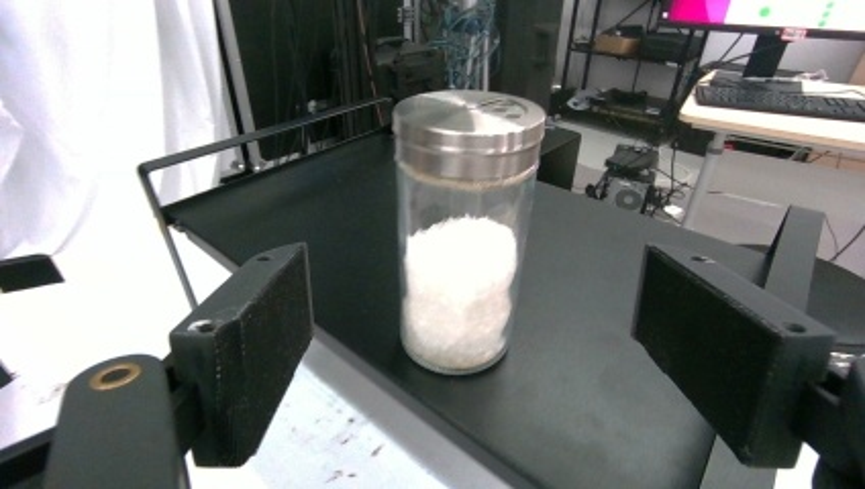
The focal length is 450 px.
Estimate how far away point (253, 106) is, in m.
1.861
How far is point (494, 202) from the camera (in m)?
0.138
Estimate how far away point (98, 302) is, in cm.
43.5
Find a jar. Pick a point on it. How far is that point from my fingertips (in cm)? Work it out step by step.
Where the fingertips would meet: pixel (467, 269), depth ≈ 11.2 cm
Jar: pixel (470, 133), depth ≈ 12.5 cm
Ahead = object depth - fingertip depth = 12.5 - 11.2 = 1.3 cm
Right of the fingertips ≈ 0.2 cm
Down from the fingertips ≈ -3.7 cm
Distance = √(ahead² + right² + down²) = √(1.3² + 0.2² + (-3.7)²) = 3.9 cm
